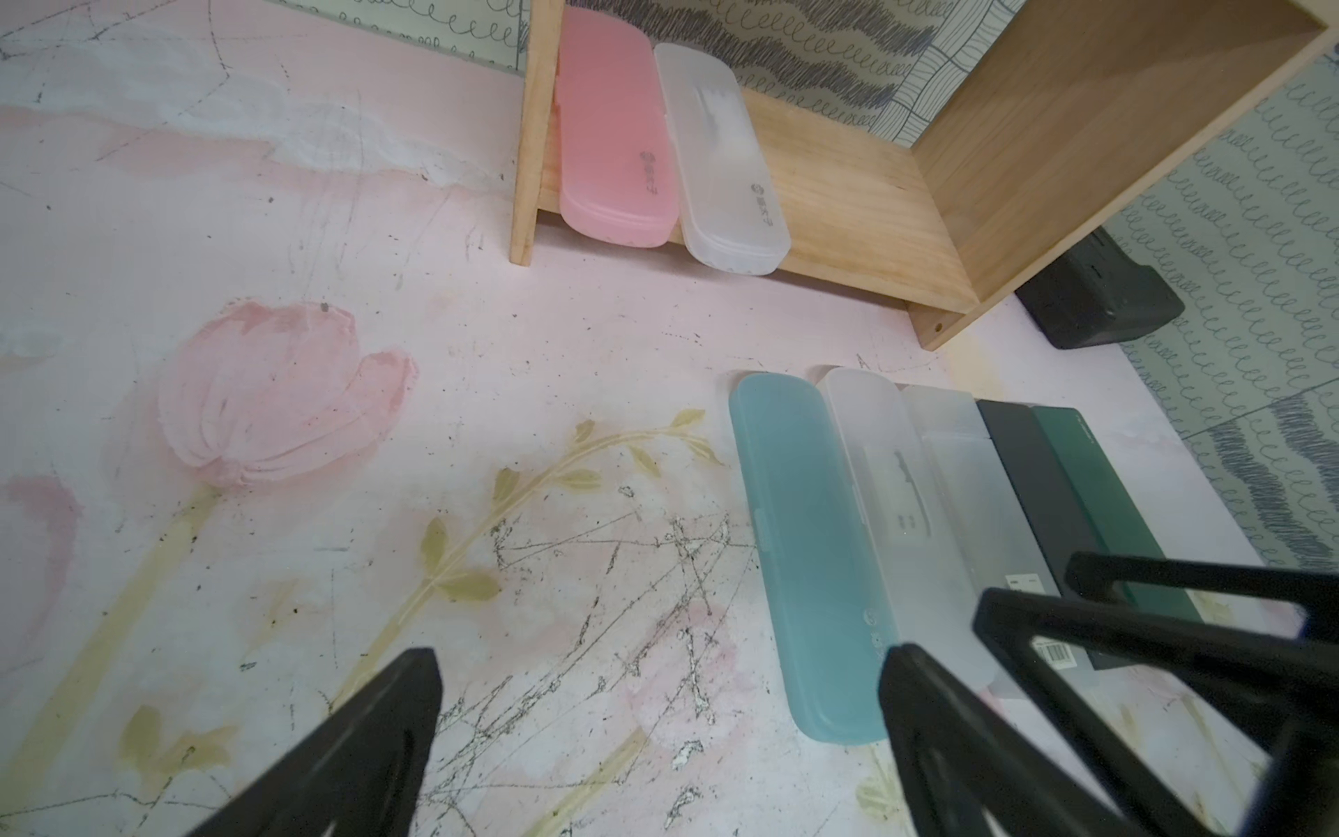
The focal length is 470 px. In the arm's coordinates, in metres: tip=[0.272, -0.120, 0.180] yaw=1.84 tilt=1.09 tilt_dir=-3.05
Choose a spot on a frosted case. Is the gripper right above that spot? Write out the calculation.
Frosted case: pixel (736, 236)
Spot straight below the gripper: (555, 715)
Gap right in the picture ≈ 0.076 m
Gap up in the picture ≈ 0.245 m
Picture right, in the arm's axes = (cos(yaw), sin(yaw)) = (cos(1.84), sin(1.84)) = (-0.266, 0.964)
Picture up, in the arm's axes = (-sin(yaw), cos(yaw)) = (-0.964, -0.266)
Move = gap right × picture right + gap up × picture up = 0.076 × (-0.266, 0.964) + 0.245 × (-0.964, -0.266) = (-0.256, 0.008) m
New position = tip + move = (0.272, -0.120) + (-0.256, 0.008) = (0.016, -0.112) m
Distance to move = √((-0.256)² + 0.008²) = 0.256 m
Lined up (within 0.02 m)? 0.256 ≥ 0.02, so no
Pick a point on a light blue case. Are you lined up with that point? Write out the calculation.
Light blue case: pixel (816, 556)
Spot straight below the gripper: (555, 715)
Gap right in the picture ≈ 0.152 m
Gap up in the picture ≈ 0.081 m
Picture right, in the arm's axes = (cos(yaw), sin(yaw)) = (cos(1.84), sin(1.84)) = (-0.266, 0.964)
Picture up, in the arm's axes = (-sin(yaw), cos(yaw)) = (-0.964, -0.266)
Move = gap right × picture right + gap up × picture up = 0.152 × (-0.266, 0.964) + 0.081 × (-0.964, -0.266) = (-0.119, 0.125) m
New position = tip + move = (0.272, -0.120) + (-0.119, 0.125) = (0.153, 0.005) m
Distance to move = √((-0.119)² + 0.125²) = 0.173 m
Lined up (within 0.02 m)? 0.173 ≥ 0.02, so no
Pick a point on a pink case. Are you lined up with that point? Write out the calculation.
Pink case: pixel (621, 181)
Spot straight below the gripper: (555, 715)
Gap right in the picture ≈ -0.002 m
Gap up in the picture ≈ 0.259 m
Picture right, in the arm's axes = (cos(yaw), sin(yaw)) = (cos(1.84), sin(1.84)) = (-0.266, 0.964)
Picture up, in the arm's axes = (-sin(yaw), cos(yaw)) = (-0.964, -0.266)
Move = gap right × picture right + gap up × picture up = -0.002 × (-0.266, 0.964) + 0.259 × (-0.964, -0.266) = (-0.249, -0.071) m
New position = tip + move = (0.272, -0.120) + (-0.249, -0.071) = (0.023, -0.191) m
Distance to move = √((-0.249)² + (-0.071)²) = 0.259 m
Lined up (within 0.02 m)? 0.259 ≥ 0.02, so no
